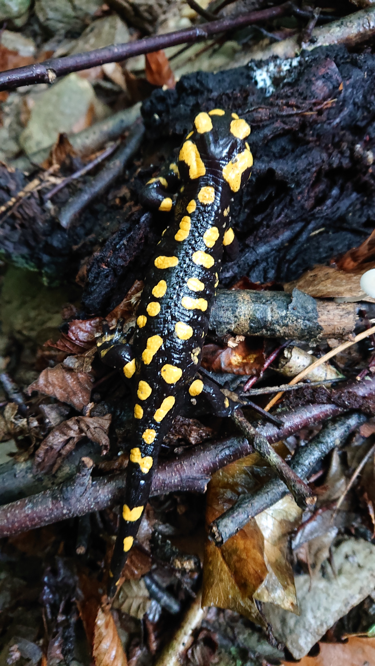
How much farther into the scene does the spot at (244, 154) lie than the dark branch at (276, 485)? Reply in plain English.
About 2.6 cm.
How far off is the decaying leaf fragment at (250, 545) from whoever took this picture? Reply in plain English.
Somewhere near 13.8 cm.
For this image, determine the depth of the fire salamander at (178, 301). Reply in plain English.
Estimated at 15.8 cm.
